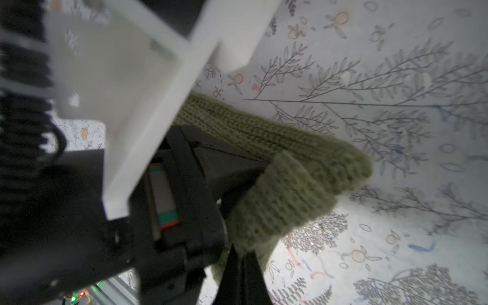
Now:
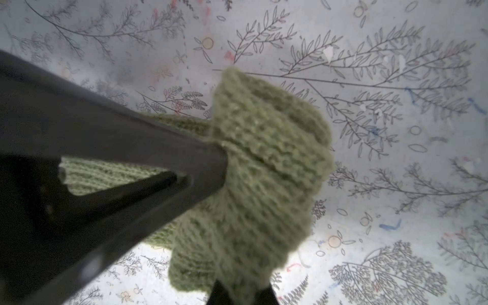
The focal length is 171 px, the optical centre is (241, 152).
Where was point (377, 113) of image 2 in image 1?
[400, 132]
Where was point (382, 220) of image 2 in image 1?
[411, 240]
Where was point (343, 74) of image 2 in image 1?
[361, 96]
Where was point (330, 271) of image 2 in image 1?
[355, 284]
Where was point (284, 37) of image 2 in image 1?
[302, 68]
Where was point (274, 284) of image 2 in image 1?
[298, 286]
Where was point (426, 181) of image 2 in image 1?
[465, 203]
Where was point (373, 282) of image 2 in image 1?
[404, 303]
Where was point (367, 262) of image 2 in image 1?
[396, 282]
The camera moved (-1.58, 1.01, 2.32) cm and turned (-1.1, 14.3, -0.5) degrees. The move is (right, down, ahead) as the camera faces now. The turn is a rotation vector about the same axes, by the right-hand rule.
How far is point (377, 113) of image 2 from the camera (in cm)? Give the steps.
Match in image 1: (400, 132)
Lens distortion: small
Corrected for the turn = (400, 132) rotated by (1.1, -14.3, 0.5) degrees = (335, 133)
Parallax in x = 335 - 377 = -42 px
Pixels from centre = 335 - 241 = 94 px
Depth = (focal length · move right - pixels from centre · move ahead) / parallax = (171 · (-1.58) - 94 · 2.32) / (-42) = (-270.18 - 218.08) / (-42) = -488.26 / (-42) = 11.6 cm
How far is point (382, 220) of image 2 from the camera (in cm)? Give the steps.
Match in image 1: (411, 240)
Lens distortion: small, but non-square pixels can throw off triangulation
Depth by eye ≈ 12.2 cm
